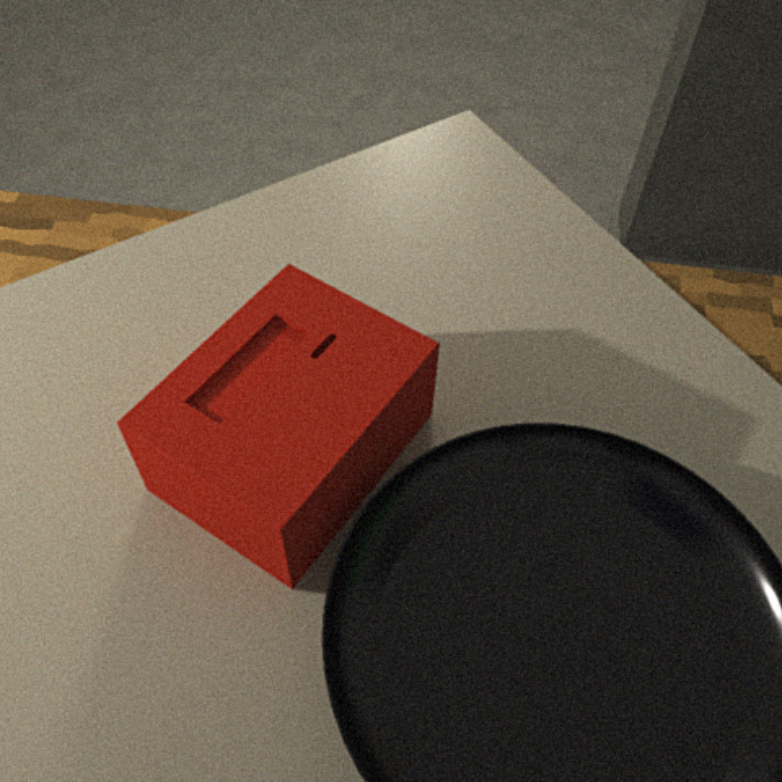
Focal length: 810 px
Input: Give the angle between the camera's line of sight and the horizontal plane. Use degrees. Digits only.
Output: 54
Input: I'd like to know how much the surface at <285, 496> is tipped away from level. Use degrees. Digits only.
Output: 0
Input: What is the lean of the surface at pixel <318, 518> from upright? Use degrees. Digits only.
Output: 0
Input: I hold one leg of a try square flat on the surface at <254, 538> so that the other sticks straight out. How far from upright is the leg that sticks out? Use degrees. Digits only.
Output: 90
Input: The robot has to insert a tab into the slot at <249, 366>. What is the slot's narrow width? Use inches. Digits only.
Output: 0.8
